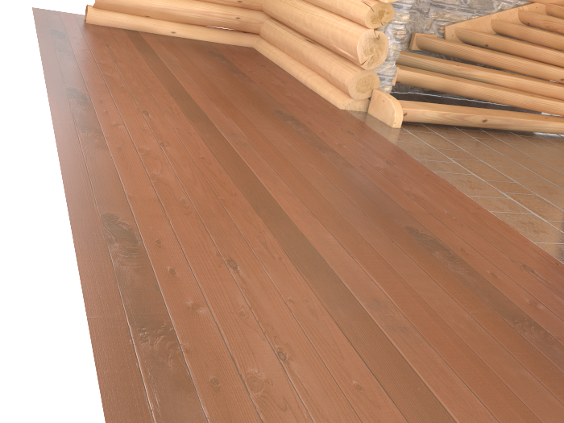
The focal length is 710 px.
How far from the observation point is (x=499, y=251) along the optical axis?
15.1 feet

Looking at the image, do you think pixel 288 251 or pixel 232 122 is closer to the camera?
pixel 288 251

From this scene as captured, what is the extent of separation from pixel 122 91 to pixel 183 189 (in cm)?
230

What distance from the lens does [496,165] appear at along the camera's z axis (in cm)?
665

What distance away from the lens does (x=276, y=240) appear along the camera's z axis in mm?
4083

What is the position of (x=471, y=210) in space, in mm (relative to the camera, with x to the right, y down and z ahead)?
(1402, -7, 5270)

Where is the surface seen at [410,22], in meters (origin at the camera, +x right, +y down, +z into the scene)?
(1.59, -2.34, 8.71)

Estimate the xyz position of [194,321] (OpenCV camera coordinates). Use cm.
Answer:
(-38, 48, 312)

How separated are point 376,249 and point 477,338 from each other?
0.94 m

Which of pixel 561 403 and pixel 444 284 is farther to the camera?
pixel 444 284

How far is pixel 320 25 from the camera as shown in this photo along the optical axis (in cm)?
812

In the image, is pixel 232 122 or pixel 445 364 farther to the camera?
pixel 232 122

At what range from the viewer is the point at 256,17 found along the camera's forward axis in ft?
32.7

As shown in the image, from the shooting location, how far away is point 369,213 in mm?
4776

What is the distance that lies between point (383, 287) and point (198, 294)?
1031 millimetres

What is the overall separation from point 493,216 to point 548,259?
2.24 ft

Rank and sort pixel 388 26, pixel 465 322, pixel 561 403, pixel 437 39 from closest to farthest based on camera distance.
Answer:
pixel 561 403 → pixel 465 322 → pixel 388 26 → pixel 437 39

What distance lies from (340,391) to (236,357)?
439 mm

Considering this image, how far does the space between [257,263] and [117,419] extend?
1438 mm

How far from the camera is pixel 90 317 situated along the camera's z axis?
9.82 feet

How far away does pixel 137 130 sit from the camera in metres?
5.45

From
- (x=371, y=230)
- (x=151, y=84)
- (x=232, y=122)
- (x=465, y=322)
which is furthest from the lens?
(x=151, y=84)

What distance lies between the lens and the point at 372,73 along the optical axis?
24.5ft
